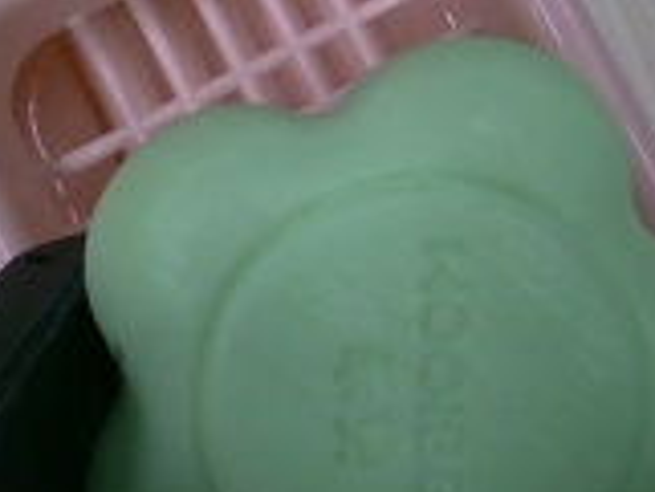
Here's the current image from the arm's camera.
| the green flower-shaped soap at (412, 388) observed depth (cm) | 6.8 |
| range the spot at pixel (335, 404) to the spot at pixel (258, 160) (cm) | 2.0 |
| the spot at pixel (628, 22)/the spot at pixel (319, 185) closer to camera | spot at pixel (319, 185) |
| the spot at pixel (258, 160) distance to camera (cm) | 7.1 |
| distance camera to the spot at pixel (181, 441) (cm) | 7.2 |
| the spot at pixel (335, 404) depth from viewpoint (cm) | 6.8 |
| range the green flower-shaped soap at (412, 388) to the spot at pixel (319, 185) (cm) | 1.7 |
